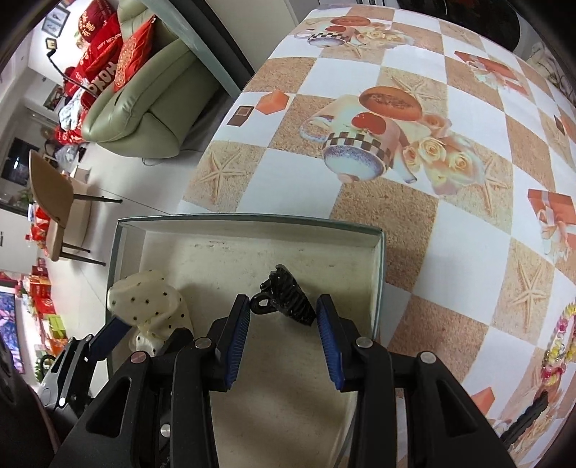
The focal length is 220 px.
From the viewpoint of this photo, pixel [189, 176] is 962 mm away.
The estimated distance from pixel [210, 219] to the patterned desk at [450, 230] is 150 mm.
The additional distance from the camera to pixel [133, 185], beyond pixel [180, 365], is 1083 mm.
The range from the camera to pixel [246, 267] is 145 mm.
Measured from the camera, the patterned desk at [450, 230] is 109 mm away.
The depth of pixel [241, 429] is 124 mm.
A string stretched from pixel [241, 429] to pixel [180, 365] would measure 115 mm.
